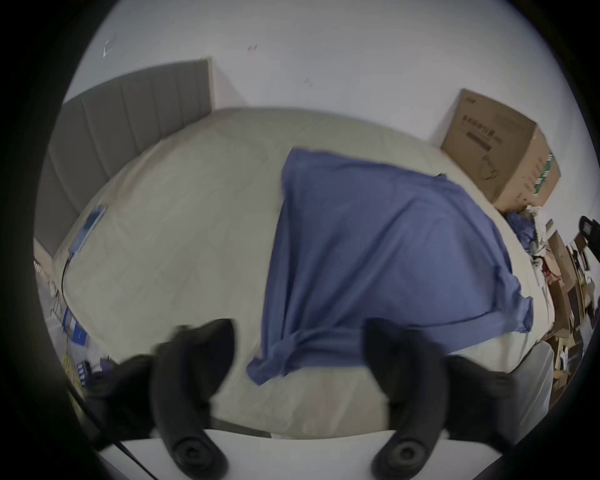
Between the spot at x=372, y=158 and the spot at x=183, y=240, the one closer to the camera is the spot at x=183, y=240.
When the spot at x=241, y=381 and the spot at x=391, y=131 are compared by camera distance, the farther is the spot at x=391, y=131.
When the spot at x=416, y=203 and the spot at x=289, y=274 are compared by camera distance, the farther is the spot at x=416, y=203.
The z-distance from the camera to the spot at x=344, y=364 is 146 millimeters.
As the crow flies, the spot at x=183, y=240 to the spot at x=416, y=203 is 449 millimeters.
